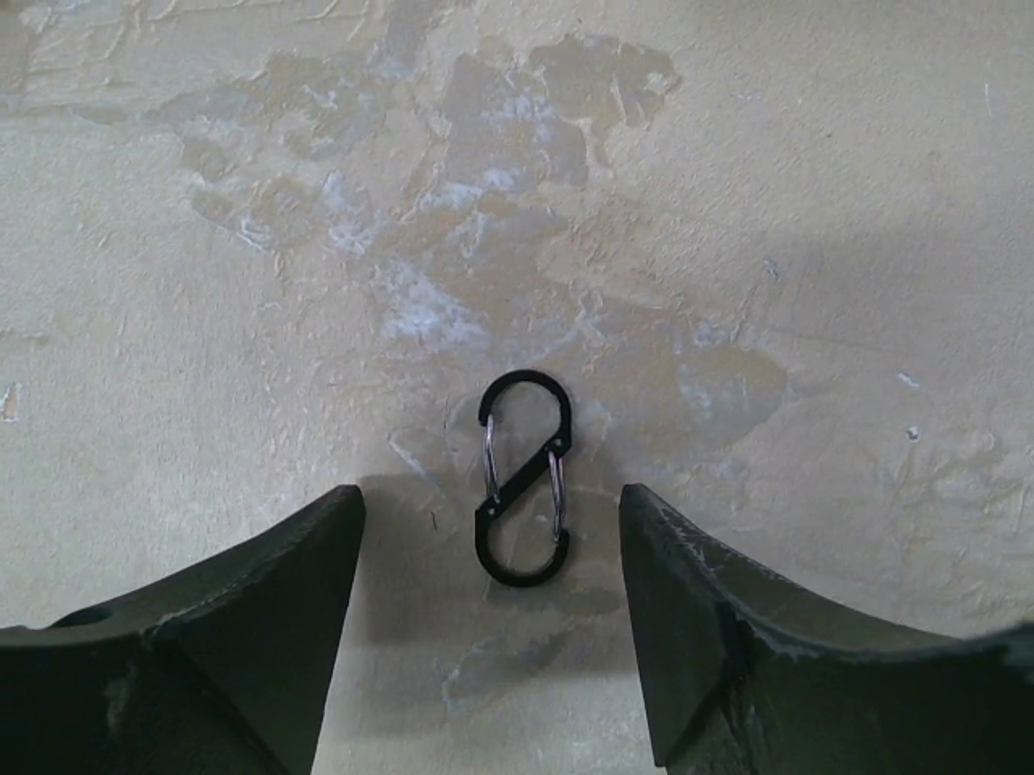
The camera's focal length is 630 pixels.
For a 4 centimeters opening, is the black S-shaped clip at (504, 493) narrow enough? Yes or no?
yes
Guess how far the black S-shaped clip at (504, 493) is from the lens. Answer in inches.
Estimated at 6.0 inches.
